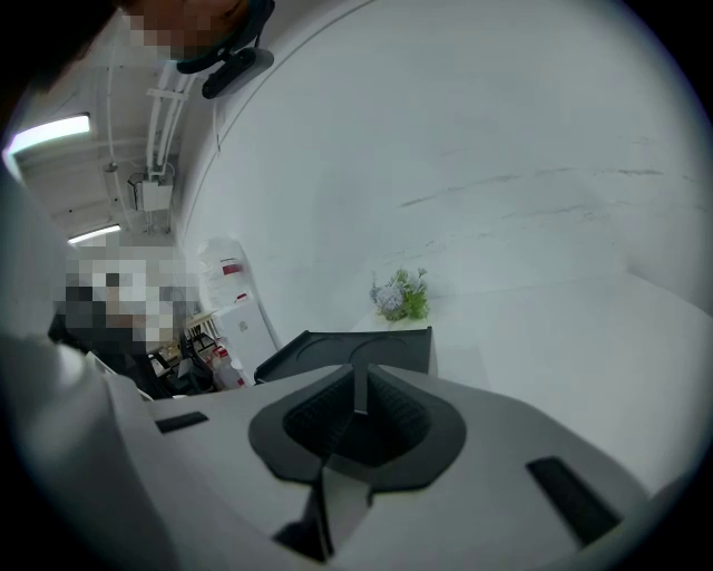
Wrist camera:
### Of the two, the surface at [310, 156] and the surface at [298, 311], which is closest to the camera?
The surface at [310, 156]

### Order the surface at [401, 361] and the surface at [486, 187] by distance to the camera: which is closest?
The surface at [401, 361]

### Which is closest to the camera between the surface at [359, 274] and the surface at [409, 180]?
The surface at [409, 180]

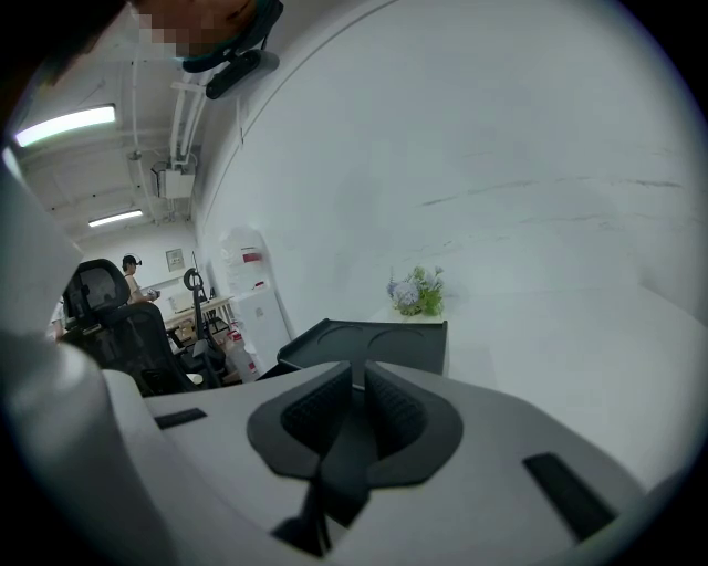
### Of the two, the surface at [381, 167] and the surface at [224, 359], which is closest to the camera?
The surface at [381, 167]

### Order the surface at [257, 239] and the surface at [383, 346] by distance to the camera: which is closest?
The surface at [383, 346]

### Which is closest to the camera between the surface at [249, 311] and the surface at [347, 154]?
The surface at [347, 154]

